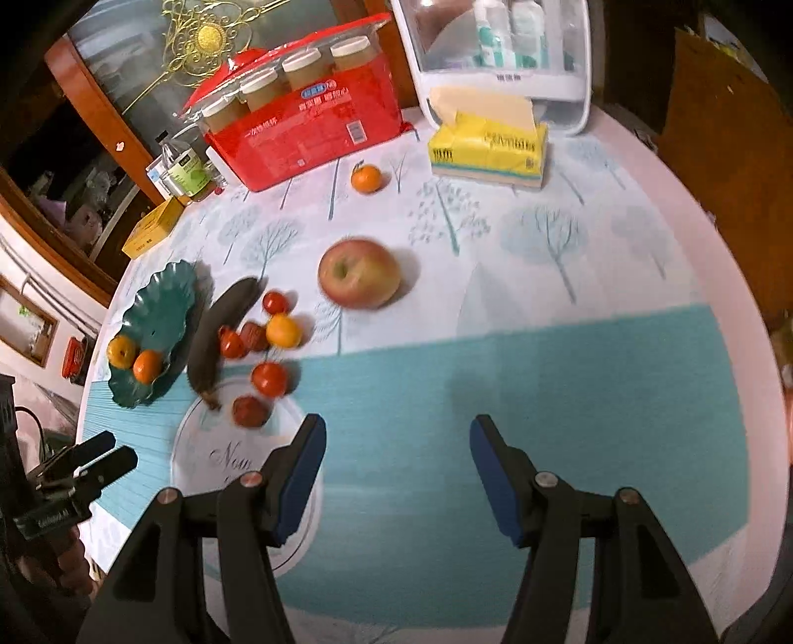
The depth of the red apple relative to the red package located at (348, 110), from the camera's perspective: closer.
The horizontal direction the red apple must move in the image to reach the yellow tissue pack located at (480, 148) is right.
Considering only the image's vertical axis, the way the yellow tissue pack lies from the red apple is up.
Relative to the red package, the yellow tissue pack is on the right in the image.
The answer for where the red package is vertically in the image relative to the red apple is up.
